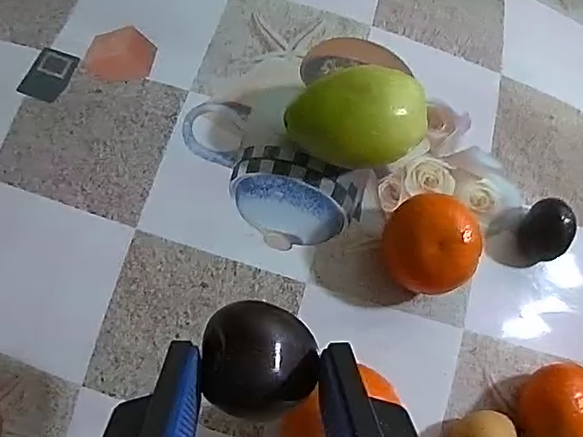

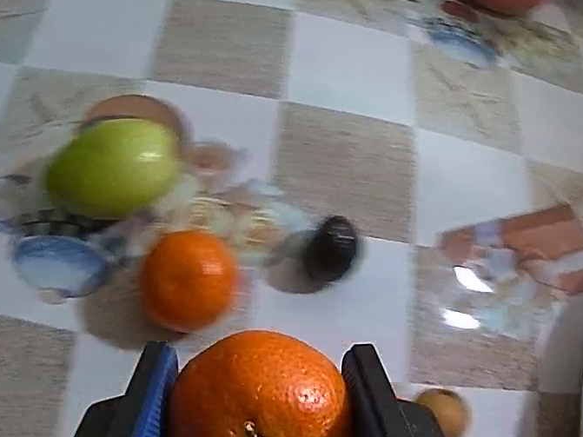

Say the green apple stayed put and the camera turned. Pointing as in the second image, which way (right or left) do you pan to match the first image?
Left
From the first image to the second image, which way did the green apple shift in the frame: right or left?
Left
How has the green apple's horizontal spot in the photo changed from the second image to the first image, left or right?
Right
